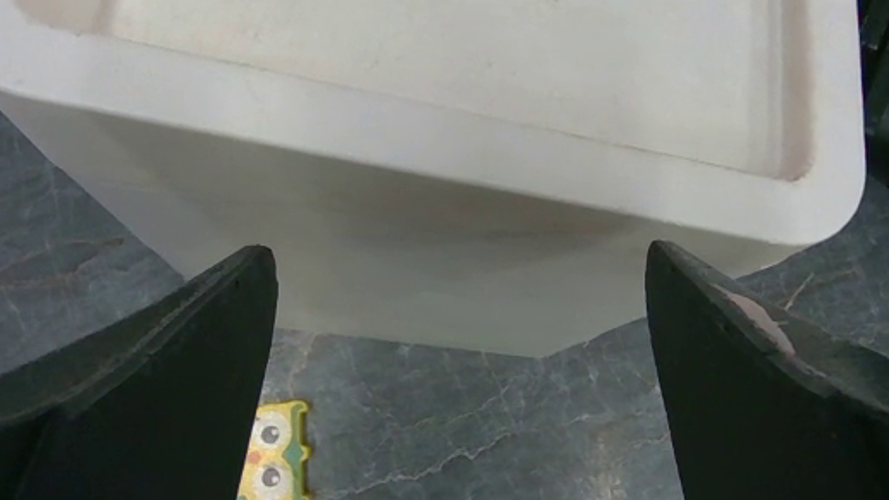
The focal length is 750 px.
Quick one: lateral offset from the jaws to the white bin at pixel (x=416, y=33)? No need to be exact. 0.01 m to the left
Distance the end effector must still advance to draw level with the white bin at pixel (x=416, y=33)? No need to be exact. 0.06 m
